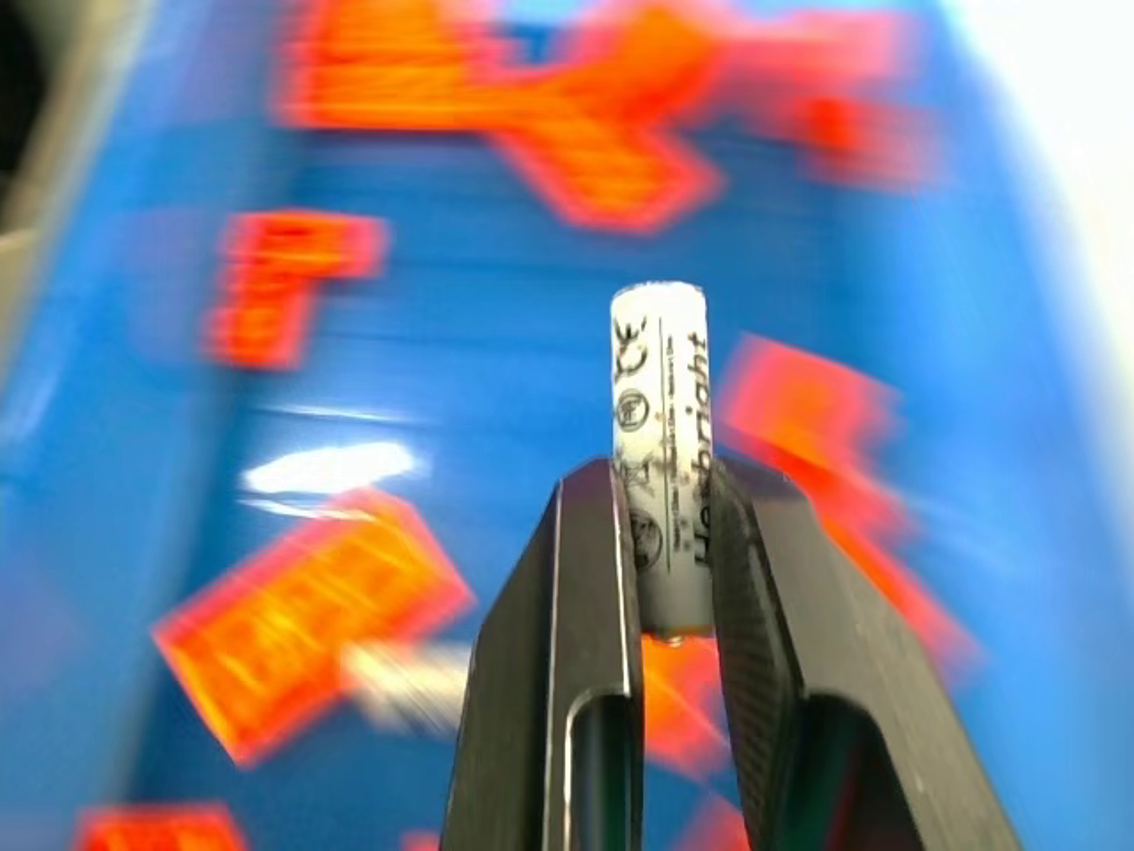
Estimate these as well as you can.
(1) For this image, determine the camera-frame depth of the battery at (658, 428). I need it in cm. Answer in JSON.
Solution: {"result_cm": 9.4}
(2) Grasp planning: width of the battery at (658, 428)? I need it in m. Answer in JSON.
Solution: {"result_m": 0.013}
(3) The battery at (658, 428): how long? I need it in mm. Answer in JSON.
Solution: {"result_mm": 48}
